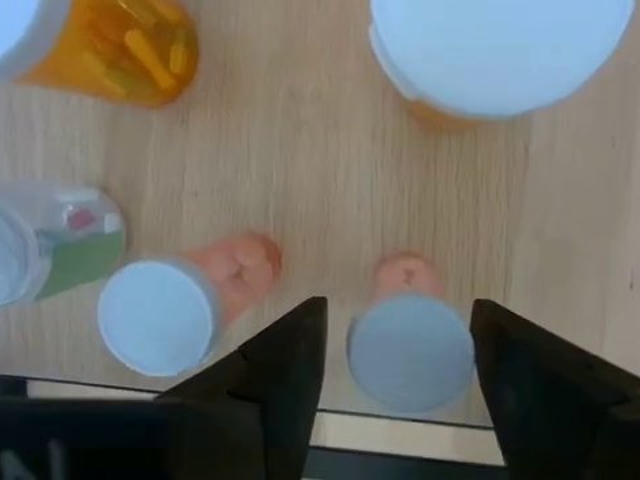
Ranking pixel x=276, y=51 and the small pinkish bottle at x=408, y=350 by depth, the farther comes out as pixel x=276, y=51.
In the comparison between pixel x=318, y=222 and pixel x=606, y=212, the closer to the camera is pixel x=318, y=222.
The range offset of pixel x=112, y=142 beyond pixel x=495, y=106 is 8.2 centimeters.
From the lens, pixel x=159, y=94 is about 14.5 centimeters away.
